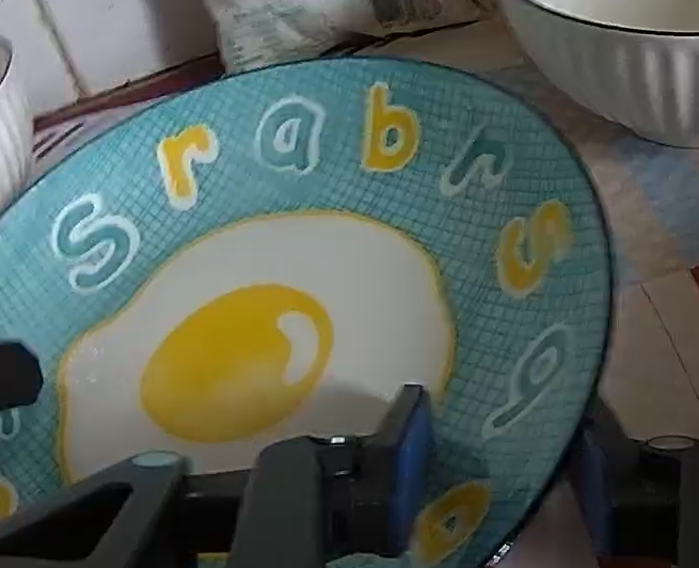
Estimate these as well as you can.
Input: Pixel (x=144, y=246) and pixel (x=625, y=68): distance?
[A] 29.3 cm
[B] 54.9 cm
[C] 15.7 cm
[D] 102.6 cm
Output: C
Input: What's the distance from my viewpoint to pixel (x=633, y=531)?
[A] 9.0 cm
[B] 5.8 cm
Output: A
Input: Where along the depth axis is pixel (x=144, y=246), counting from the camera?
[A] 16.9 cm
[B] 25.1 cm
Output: B
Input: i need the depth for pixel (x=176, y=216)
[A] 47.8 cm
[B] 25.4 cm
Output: B
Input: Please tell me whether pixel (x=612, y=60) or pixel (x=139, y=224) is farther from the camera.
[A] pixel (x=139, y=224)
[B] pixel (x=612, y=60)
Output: A
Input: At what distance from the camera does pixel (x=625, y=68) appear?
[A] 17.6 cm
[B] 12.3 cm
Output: A
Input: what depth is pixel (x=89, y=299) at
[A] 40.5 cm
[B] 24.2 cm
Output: B
